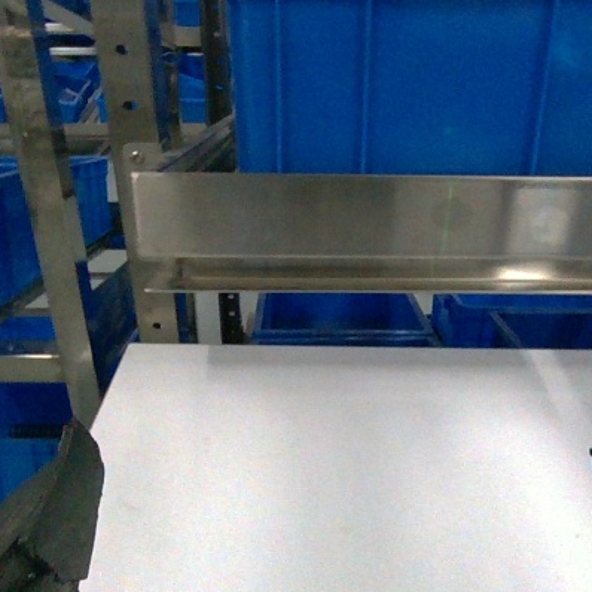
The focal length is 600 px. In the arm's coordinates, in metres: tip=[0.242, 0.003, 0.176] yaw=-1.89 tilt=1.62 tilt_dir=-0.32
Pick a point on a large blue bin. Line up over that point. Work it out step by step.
Large blue bin: at (383, 66)
Going straight down, the gripper lands: below the picture
Gap right in the picture ~ 0.052 m
Gap up in the picture ~ 0.419 m
Picture right, in the arm's axes = (cos(yaw), sin(yaw)) = (cos(-1.89), sin(-1.89)) = (-0.314, -0.949)
Picture up, in the arm's axes = (-sin(yaw), cos(yaw)) = (0.949, -0.314)
Move = gap right * picture right + gap up * picture up = 0.052 * (-0.314, -0.949) + 0.419 * (0.949, -0.314) = (0.381, -0.181) m
Target = tip + move = (0.242, 0.003) + (0.381, -0.181) = (0.623, -0.178) m
Length of the move = sqrt(0.381**2 + (-0.181)**2) = 0.422 m
Lined up already (within 0.02 m)? 0.422 >= 0.02, so no
